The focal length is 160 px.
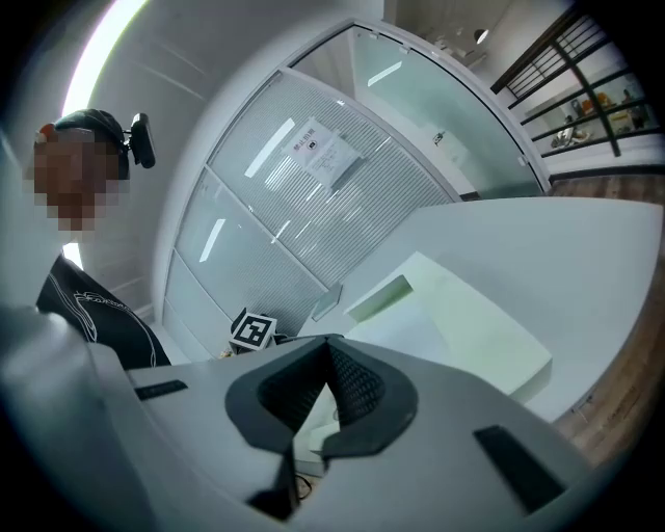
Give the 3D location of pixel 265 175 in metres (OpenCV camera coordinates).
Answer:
(-0.504, -0.664, 1.060)

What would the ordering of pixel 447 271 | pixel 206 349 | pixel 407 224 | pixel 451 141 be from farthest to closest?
pixel 206 349, pixel 451 141, pixel 407 224, pixel 447 271

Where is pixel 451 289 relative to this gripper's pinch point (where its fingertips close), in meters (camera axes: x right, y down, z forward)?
(0.156, -0.019, 0.061)

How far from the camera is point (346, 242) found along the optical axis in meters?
1.084

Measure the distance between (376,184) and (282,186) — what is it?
2.192 feet

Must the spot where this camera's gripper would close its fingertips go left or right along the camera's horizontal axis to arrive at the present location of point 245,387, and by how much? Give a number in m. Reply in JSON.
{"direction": "left", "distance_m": 0.030}

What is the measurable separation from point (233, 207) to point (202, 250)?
641 millimetres

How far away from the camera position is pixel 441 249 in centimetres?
36.2

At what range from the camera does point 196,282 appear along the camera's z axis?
4.868ft

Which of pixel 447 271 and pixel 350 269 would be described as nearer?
pixel 447 271

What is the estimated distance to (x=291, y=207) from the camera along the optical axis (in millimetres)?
1089

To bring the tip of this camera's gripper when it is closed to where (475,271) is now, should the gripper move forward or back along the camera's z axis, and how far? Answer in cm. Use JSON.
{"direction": "forward", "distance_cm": 11.1}

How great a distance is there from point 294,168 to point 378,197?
62.5 cm

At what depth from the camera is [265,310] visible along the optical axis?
1.370 meters

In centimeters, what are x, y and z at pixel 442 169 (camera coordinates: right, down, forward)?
(122.3, -102.6, 139.0)

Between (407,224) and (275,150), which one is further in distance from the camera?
(275,150)

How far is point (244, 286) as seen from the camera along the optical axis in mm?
1346

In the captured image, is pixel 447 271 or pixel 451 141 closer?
pixel 447 271

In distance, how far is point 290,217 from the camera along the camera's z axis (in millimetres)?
1111

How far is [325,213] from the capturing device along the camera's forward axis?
3.478 ft

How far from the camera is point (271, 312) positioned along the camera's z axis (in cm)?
136.3

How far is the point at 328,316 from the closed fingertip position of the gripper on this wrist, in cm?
63.4

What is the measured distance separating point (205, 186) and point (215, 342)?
6.246 ft

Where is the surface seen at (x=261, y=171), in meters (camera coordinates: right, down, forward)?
(-0.542, -0.697, 1.059)

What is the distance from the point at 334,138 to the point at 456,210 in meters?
0.906

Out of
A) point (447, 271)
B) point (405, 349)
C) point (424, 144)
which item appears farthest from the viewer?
point (424, 144)

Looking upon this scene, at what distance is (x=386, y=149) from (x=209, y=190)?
1.535m
